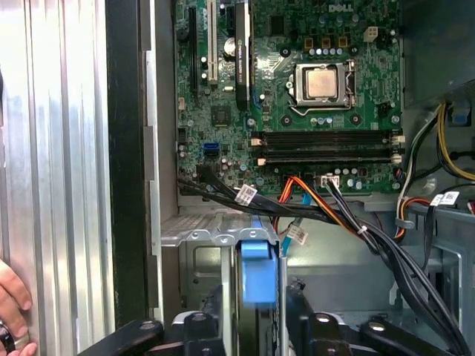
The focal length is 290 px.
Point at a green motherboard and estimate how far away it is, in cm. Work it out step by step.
Position in the image: (289, 83)
Endpoints: (176, 97), (400, 96)
Apparent size = sqrt((400 - 176)**2 + (97 - 96)**2) = 224 px
Physical size ~ 24.5 cm
Depth = focal length * physical size / apparent size = 290 * 24.5 / 224 = 31.7 cm
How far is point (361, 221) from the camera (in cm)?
27.5
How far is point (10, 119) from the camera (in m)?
0.34
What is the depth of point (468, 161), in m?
0.33
